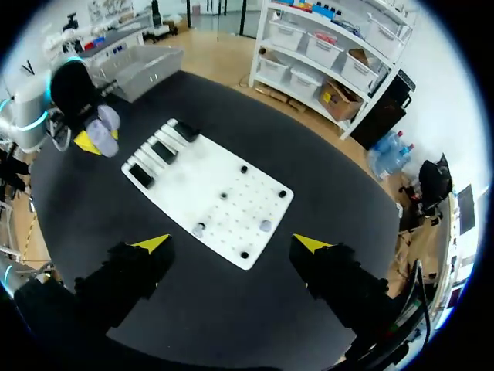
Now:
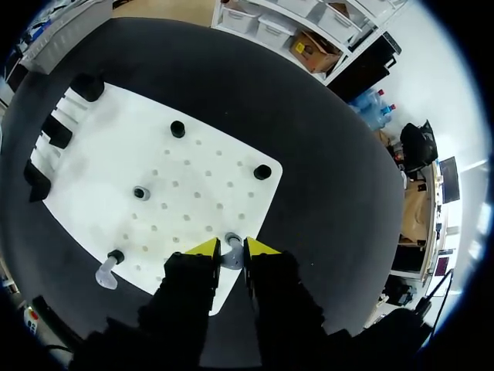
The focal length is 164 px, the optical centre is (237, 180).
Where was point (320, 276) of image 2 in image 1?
hidden
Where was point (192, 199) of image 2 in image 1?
[248, 203]
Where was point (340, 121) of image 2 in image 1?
[336, 168]
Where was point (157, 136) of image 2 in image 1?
[232, 171]
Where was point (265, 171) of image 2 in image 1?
[284, 194]
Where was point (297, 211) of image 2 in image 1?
[300, 217]
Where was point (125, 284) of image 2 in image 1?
[197, 245]
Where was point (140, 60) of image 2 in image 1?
[216, 121]
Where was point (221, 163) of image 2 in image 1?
[263, 188]
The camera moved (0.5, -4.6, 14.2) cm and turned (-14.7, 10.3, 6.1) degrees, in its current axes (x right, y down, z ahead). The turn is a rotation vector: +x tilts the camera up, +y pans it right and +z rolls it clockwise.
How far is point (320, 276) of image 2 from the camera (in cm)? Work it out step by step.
Same point in image 1: hidden, so can't triangulate
Depth by eye ≈ 14.5 cm
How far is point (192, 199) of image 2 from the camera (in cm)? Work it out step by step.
Same point in image 1: (248, 203)
Lens distortion: small
Corrected for the turn = (248, 203) rotated by (14.7, -10.3, -6.1) degrees = (218, 161)
Parallax in y = 161 − 199 = -38 px
Pixels from centre = 161 − 180 = -19 px
Depth = (focal length × move down − pixels from centre × move ahead) ÷ parallax = (164 × (-4.6) − (-19) × 14.2) ÷ (-38) = (-754.4 − (-269.8)) ÷ (-38) = -484.6 ÷ (-38) = 12.8 cm
